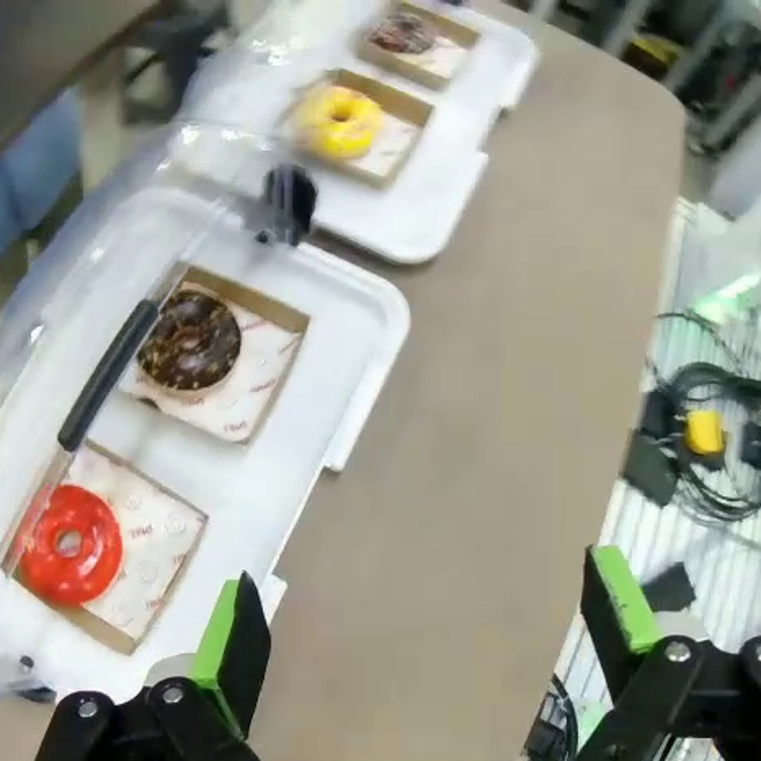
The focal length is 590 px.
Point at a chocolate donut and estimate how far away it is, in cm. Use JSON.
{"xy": [191, 350], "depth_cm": 50.3}
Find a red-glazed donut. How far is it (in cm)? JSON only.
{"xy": [74, 547], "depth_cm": 41.9}
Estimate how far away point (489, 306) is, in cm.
65.7
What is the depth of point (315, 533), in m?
0.505
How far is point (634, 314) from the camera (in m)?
0.736
